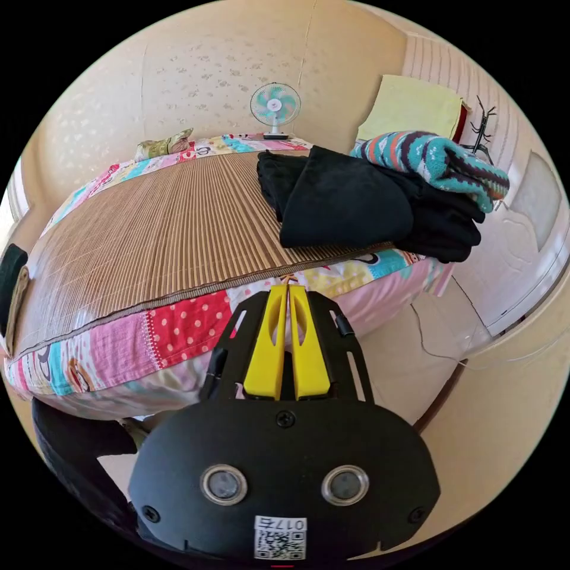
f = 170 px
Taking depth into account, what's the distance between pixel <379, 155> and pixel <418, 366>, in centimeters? about 112.2 centimeters
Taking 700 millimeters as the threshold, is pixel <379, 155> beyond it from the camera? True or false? false
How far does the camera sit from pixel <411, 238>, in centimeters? about 28.3 centimeters
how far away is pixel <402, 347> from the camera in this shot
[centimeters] about 86.6 centimeters
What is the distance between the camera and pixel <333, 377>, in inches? about 2.5 inches
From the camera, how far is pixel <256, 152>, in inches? about 26.1 inches
